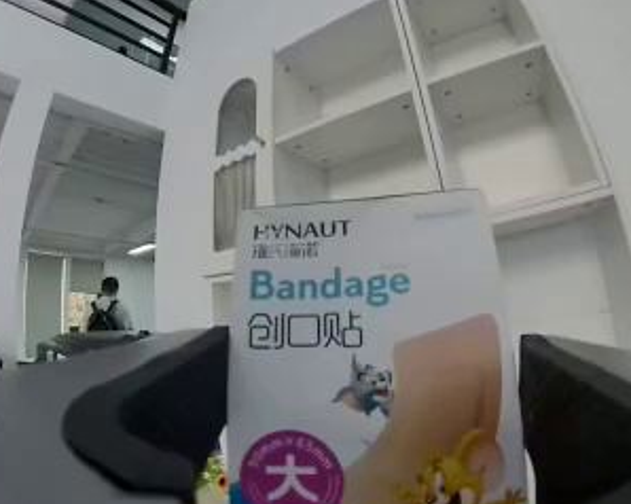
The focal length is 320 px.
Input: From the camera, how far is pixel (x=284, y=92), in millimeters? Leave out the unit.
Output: 876
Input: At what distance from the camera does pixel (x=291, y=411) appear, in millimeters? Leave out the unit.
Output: 83
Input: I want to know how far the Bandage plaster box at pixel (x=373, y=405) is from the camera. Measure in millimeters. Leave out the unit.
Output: 79
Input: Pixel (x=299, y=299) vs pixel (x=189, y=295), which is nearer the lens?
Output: pixel (x=299, y=299)
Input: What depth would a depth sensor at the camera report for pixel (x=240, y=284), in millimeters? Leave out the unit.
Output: 96
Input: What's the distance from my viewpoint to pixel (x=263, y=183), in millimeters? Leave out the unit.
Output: 808
